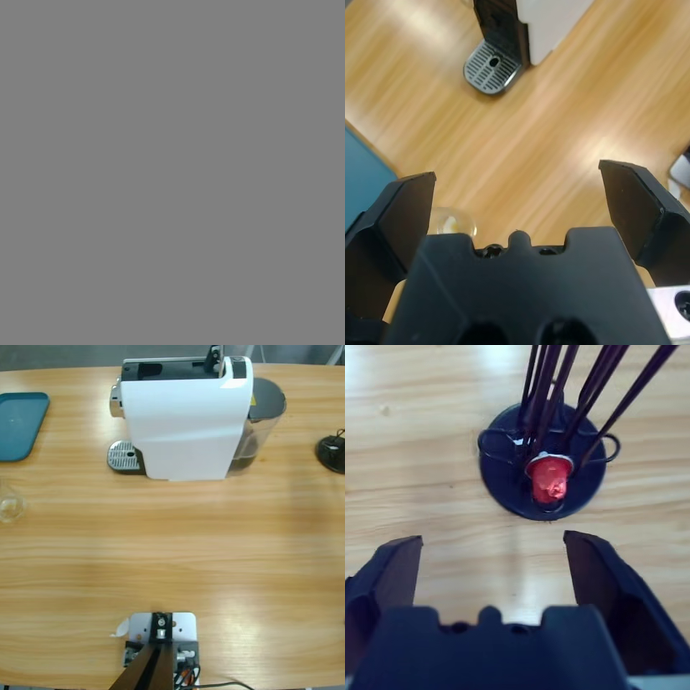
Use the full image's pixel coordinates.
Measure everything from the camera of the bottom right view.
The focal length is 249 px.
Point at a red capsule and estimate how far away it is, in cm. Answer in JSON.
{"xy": [549, 480], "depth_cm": 18.1}
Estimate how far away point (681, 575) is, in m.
0.216
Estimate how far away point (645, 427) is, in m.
0.236
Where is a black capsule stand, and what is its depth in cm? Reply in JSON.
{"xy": [503, 496], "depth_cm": 21.7}
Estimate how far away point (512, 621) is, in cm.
20.8
